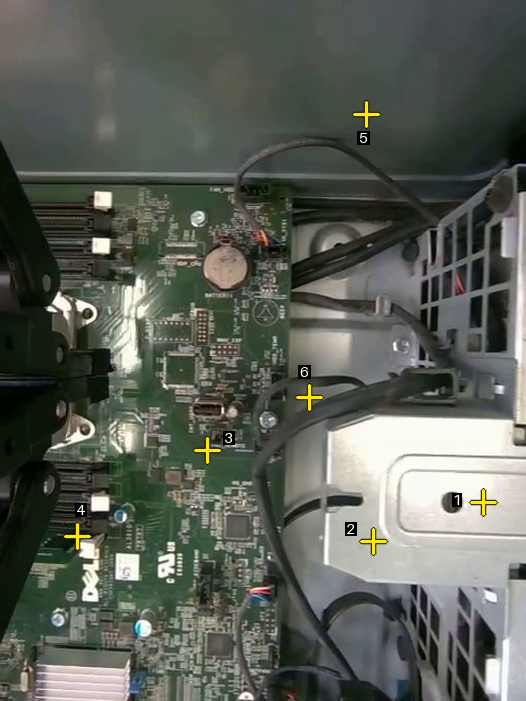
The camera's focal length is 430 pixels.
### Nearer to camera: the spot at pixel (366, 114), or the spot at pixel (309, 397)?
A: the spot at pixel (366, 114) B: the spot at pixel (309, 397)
A

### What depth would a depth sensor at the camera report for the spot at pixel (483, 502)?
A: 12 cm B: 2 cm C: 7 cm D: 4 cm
A

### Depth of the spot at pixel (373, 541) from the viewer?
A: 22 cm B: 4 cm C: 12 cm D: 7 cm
C

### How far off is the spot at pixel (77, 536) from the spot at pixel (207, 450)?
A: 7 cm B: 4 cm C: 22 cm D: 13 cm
A

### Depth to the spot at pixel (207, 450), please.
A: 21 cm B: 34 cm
A

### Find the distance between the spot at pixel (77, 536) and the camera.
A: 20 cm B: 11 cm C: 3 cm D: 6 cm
A

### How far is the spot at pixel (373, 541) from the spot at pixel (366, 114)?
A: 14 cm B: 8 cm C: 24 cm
A

